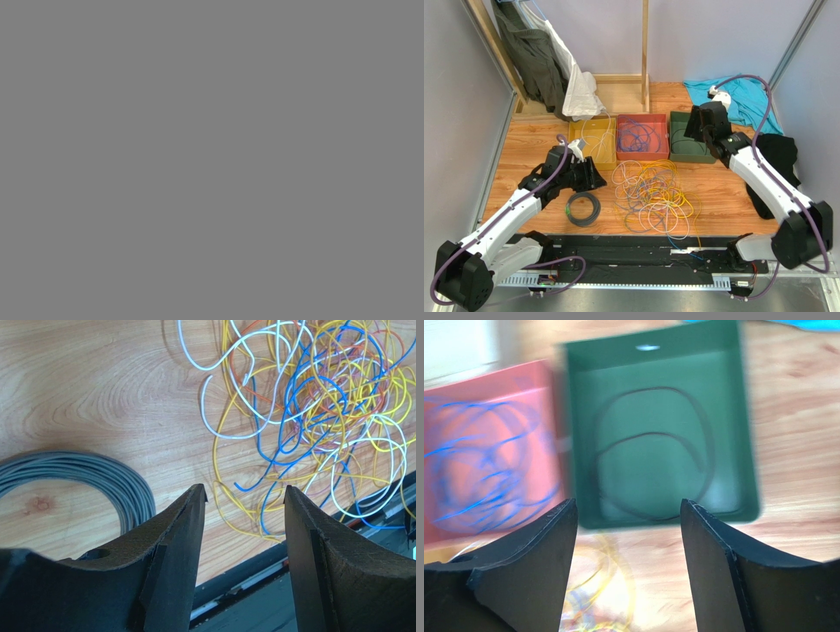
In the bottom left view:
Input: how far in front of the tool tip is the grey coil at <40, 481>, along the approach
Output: 1.3 in.
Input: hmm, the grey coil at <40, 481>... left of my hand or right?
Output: Left.
